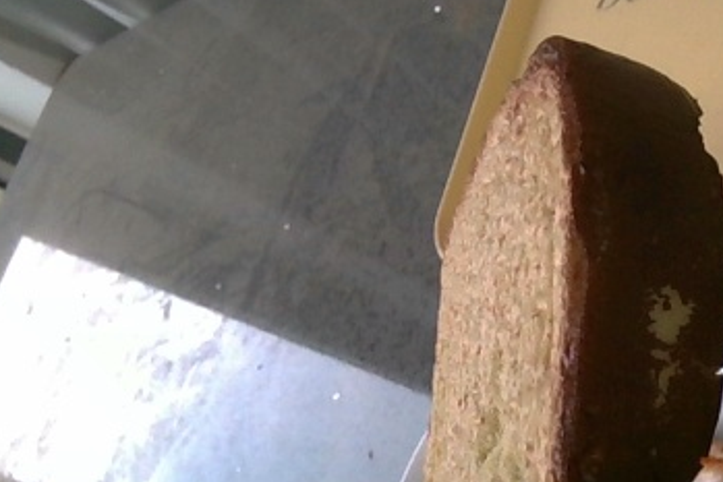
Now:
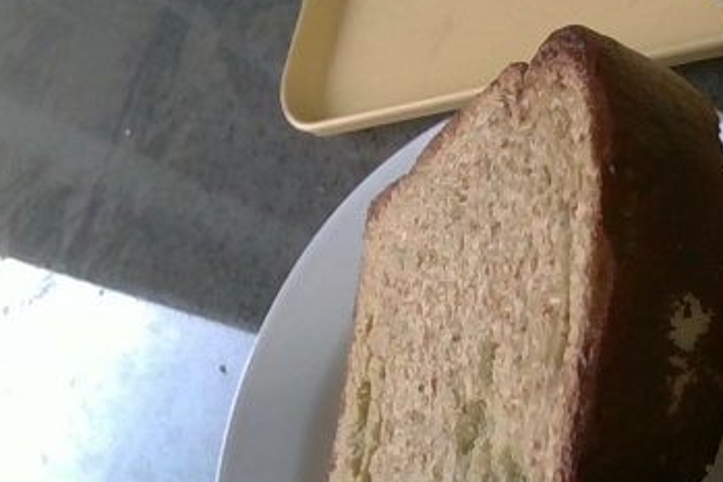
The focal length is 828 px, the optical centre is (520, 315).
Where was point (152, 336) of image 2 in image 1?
[306, 414]
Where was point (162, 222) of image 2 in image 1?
[318, 314]
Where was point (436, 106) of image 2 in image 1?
hidden
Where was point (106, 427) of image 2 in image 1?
out of view
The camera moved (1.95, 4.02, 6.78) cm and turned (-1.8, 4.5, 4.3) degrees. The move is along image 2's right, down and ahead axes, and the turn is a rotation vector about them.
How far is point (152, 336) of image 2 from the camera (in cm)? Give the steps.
Same point in image 1: (306, 414)
Lens distortion: small
Without the rotation = (306, 414) rotated by (1.8, -4.5, -4.3) degrees = (243, 408)
Shift in x = 243 - 152 = 91 px
Pixels from centre = 243 - 520 = -277 px
Depth = (focal length * move right - pixels from centre * move ahead) / shift = (828 * 1.95 - (-277) * 6.78) / 91 = (1614.6 - (-1878.06)) / 91 = 3492.66 / 91 = 38.4 cm
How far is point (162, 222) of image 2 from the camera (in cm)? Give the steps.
Same point in image 1: (318, 314)
Lens distortion: small
Without the rotation = (318, 314) rotated by (1.8, -4.5, -4.3) degrees = (247, 306)
Shift in x = 247 - 162 = 85 px
Pixels from centre = 247 - 520 = -273 px
Depth = (focal length * move right - pixels from centre * move ahead) / shift = (828 * 1.95 - (-273) * 6.78) / 85 = (1614.6 - (-1850.94)) / 85 = 3465.54 / 85 = 40.8 cm
